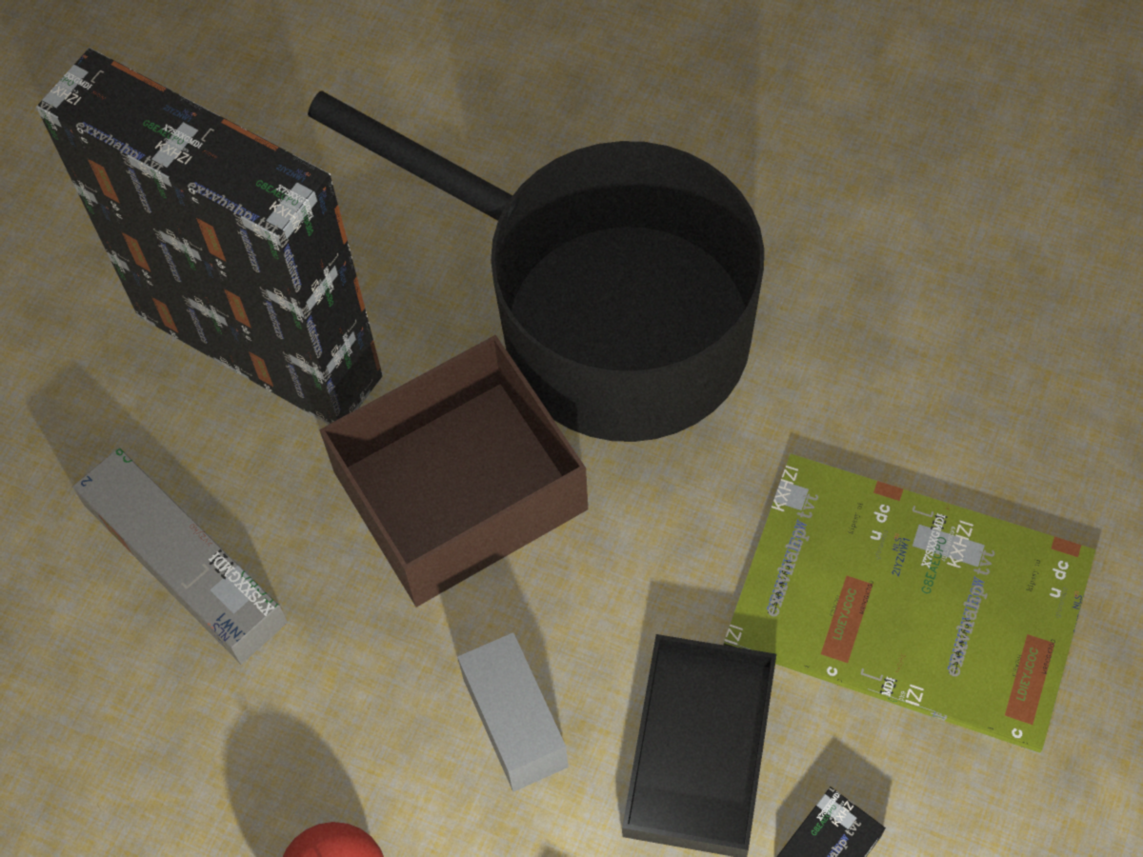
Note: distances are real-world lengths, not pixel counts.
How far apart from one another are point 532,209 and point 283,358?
22.3 cm

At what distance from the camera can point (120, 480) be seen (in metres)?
1.369

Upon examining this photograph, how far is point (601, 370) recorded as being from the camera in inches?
51.52

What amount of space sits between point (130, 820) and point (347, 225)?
505 millimetres

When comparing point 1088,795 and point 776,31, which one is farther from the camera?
point 776,31

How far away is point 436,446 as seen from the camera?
1411 millimetres

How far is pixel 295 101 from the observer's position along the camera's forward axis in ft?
5.125

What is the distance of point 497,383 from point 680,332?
14.9 centimetres

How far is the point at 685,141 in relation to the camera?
1.532 metres

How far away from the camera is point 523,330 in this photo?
1325 millimetres

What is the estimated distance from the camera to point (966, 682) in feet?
4.294

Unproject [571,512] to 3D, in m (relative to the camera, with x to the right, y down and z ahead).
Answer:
(0.000, 0.063, 1.374)

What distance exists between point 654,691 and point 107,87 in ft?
1.843

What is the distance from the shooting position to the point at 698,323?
1450 mm

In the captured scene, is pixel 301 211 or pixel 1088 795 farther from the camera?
pixel 1088 795

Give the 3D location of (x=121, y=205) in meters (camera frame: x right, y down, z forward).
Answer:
(-0.313, -0.155, 1.284)

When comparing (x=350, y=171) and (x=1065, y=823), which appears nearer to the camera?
(x=1065, y=823)
